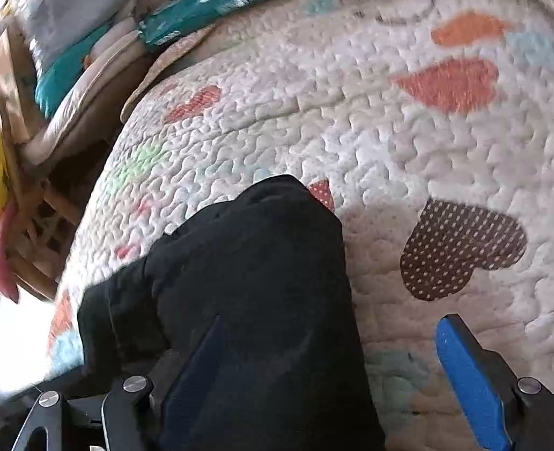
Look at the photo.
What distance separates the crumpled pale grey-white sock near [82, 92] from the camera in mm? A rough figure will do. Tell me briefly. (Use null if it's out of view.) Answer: null
Point [292, 391] or the quilt near [389, 126]: which one is farther away from the camera? Tell me briefly. (Use null if it's out of view.) Answer: The quilt near [389, 126] is further away.
Distance from point [98, 359] to point [72, 260] in mm? A rough figure will do. Tell me briefly. Answer: roughly 250 millimetres
